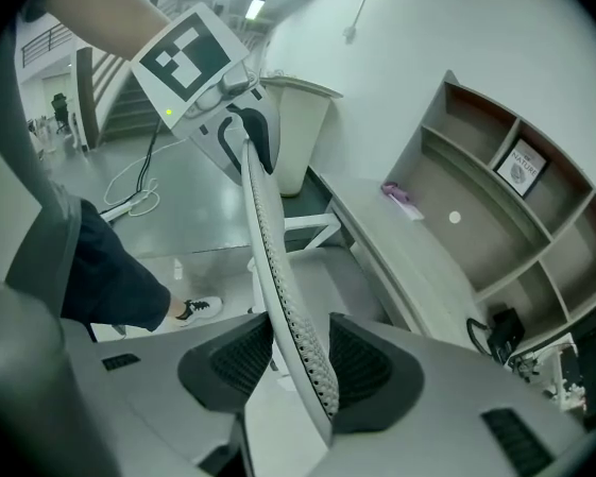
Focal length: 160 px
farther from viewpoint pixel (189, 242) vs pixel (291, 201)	Pixel (291, 201).
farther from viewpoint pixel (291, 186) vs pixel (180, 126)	Pixel (291, 186).
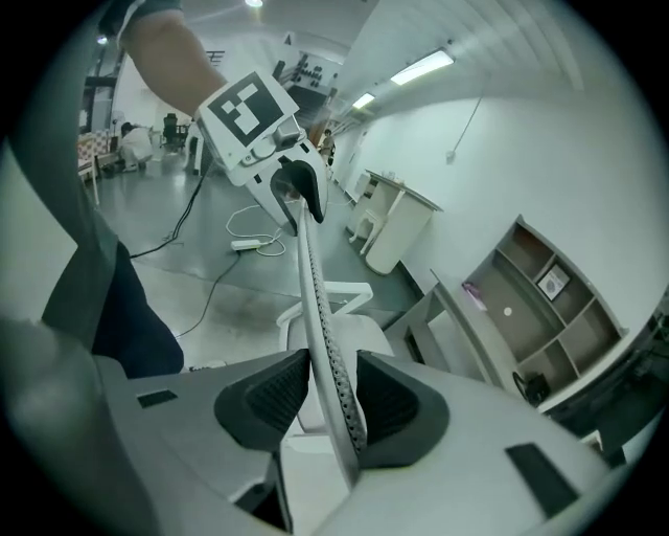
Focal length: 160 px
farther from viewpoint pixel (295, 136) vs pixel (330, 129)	Pixel (330, 129).
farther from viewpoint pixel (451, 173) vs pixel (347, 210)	Pixel (347, 210).
